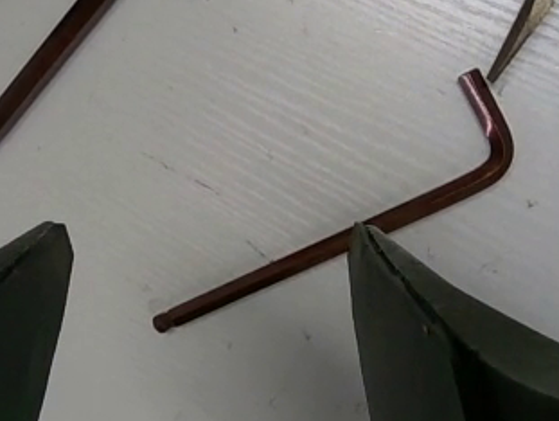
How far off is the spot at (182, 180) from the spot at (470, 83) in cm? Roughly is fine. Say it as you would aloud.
Twelve centimetres.

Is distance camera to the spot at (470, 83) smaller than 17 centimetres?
No.

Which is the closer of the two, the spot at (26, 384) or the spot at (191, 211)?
The spot at (26, 384).

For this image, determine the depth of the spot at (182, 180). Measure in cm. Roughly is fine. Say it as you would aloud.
Twenty-nine centimetres.

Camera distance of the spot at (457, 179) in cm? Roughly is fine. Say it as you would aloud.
Twenty-six centimetres.

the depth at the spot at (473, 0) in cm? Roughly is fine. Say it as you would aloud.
Twenty-five centimetres.

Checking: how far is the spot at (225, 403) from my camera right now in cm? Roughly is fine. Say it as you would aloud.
Thirty centimetres.

